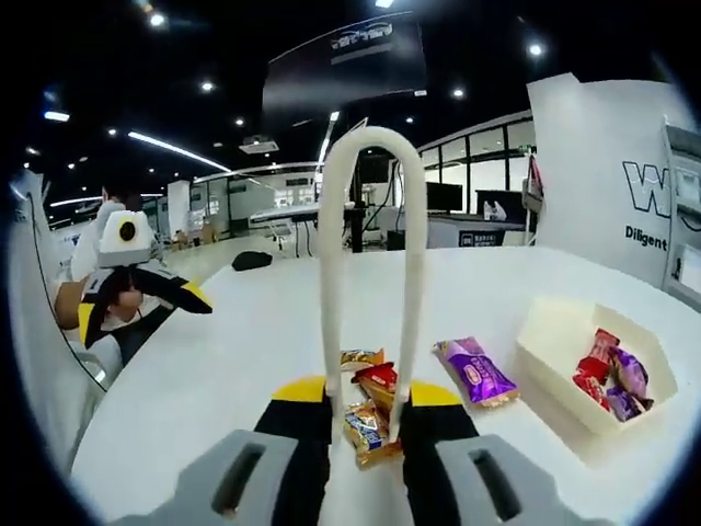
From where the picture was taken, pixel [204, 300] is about 21.3cm away.
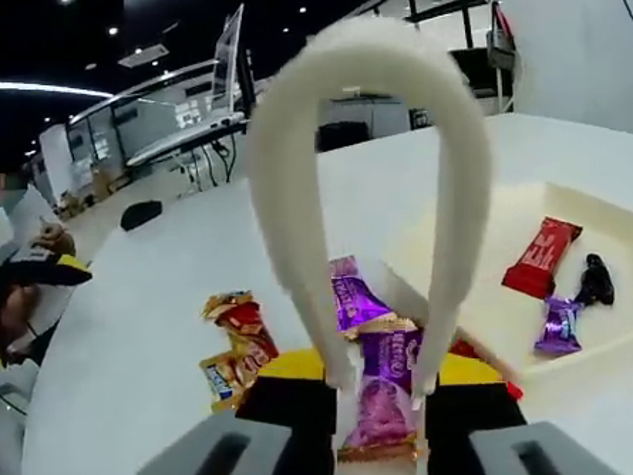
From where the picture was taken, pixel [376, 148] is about 59.9cm away.
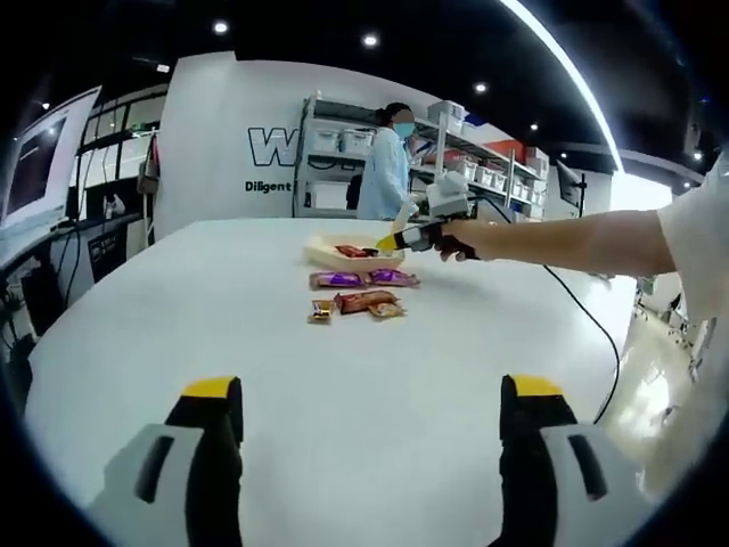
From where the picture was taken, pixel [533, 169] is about 377.7cm away.
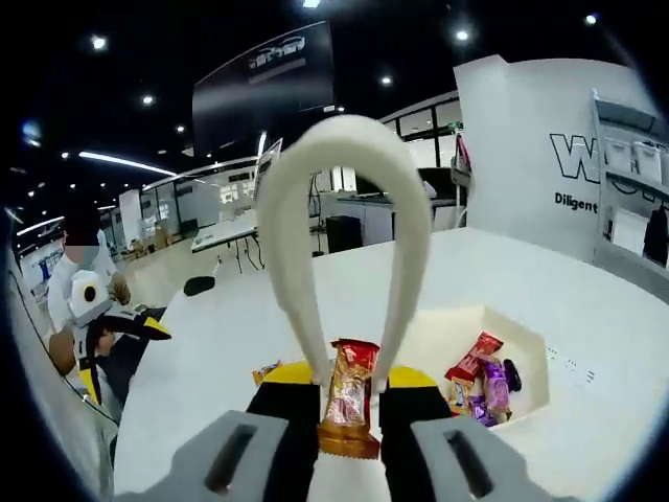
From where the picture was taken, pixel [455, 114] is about 247.2cm away.
